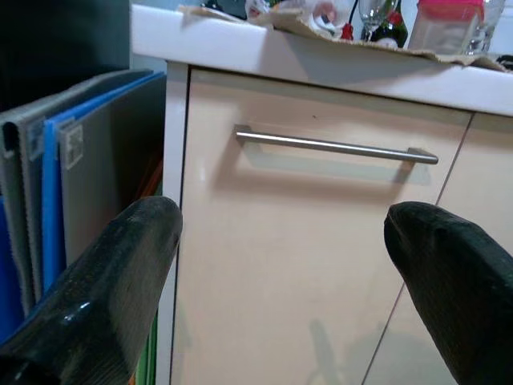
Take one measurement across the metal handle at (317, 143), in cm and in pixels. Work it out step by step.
True size ≈ 20.5 cm
Endpoints: (234, 132), (438, 159)
Size in pixels = √((438 - 234)² + (159 - 132)²) = 206 px
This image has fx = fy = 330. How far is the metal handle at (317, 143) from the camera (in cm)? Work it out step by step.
Depth = focal length · true size / size in pixels = 330 · 20.5 / 206 = 32.8 cm
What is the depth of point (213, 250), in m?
0.358
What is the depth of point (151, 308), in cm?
7.7
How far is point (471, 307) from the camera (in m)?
0.065
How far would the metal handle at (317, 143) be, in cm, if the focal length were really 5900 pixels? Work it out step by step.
Depth = focal length · true size / size in pixels = 5900 · 20.5 / 206 = 587.1 cm
